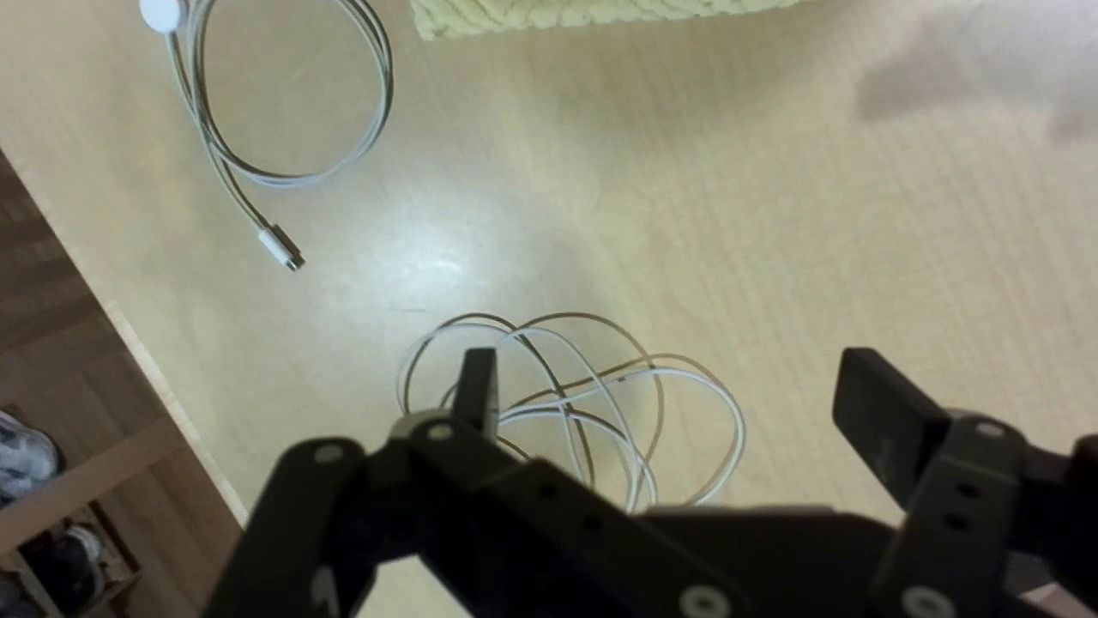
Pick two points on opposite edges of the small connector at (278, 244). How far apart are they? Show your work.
Actual span ≈ 3.4 cm
Endpoints: (264, 227), (299, 268)
Span in pixels = √((299 − 264)² + (268 − 227)²) = 54 px
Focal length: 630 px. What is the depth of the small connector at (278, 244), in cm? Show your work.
Depth = focal length × actual span / span in pixels = 630 × 3.4 / 54 = 39.7 cm
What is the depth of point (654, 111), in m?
0.339
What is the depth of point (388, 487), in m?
0.111
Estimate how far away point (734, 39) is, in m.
0.319
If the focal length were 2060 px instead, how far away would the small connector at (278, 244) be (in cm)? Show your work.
Depth = focal length × actual span / span in pixels = 2060 × 3.4 / 54 = 129.7 cm
